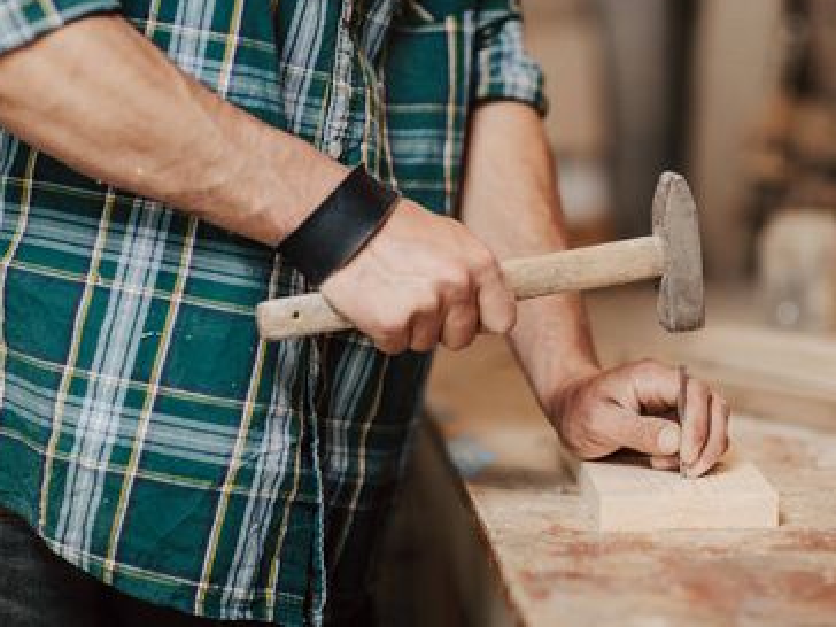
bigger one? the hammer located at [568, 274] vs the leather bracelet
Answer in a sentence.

The hammer is the bigger object.

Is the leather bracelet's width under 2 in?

Yes.

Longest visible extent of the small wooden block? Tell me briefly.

5.2 in or so.

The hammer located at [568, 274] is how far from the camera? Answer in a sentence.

I'd say 44.2 in.

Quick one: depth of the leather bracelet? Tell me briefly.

Looks like 41.4 in.

